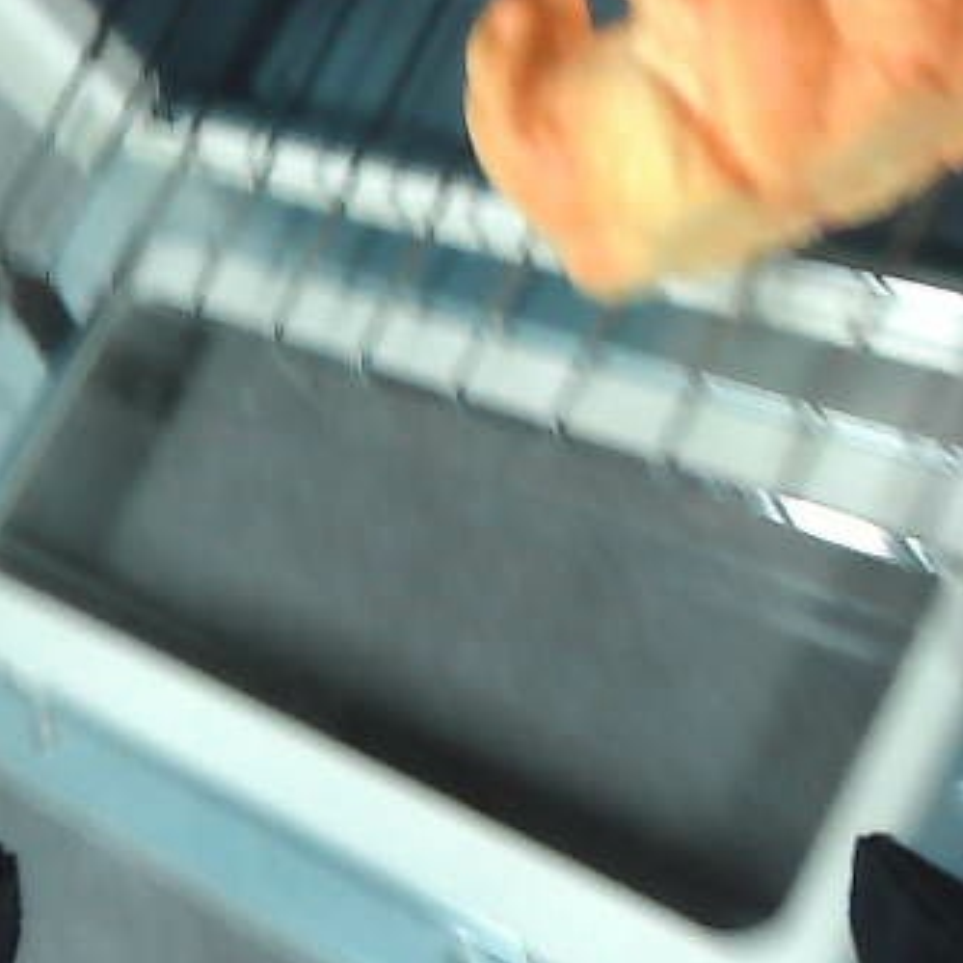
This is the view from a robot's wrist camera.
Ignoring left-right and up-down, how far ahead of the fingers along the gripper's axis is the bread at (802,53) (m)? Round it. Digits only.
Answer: 0.11
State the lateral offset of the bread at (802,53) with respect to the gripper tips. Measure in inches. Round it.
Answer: right by 2
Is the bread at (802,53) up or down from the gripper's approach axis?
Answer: up
